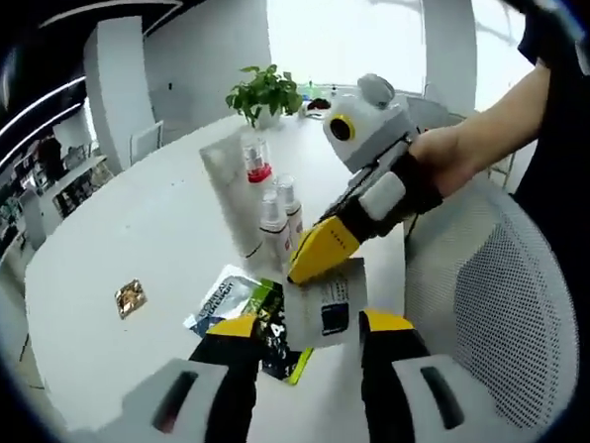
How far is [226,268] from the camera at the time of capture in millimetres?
303

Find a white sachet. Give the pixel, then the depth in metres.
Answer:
(328, 304), 0.137 metres

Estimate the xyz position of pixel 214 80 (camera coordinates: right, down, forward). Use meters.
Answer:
(-1.118, -1.898, 2.220)

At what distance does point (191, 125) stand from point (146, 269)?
318.8 cm

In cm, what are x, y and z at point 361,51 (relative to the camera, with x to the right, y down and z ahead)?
(70.7, -185.2, 162.7)

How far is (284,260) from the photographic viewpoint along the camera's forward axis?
0.28m

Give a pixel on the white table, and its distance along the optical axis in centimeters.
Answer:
[131, 239], 37.2 centimeters

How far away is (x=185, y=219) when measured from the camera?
0.41m

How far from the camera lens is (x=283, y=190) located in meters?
0.25

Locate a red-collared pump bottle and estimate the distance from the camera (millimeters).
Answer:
(255,165), 258 millimeters

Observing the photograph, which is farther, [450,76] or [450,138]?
[450,76]

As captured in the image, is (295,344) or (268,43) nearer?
(295,344)

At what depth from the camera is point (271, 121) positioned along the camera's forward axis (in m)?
0.96

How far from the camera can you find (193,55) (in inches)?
78.25

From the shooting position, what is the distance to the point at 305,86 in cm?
153.4

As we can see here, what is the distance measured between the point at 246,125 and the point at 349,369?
120.8 cm

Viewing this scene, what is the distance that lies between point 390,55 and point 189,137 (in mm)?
2153

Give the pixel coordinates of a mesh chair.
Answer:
(496,308)

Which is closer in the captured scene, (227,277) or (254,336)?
(254,336)

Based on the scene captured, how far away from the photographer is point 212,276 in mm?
293

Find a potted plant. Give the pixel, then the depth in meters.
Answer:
(265, 93), 0.823 meters

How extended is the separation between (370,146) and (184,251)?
0.34m

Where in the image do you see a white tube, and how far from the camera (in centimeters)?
[224, 178], 20.8 centimeters
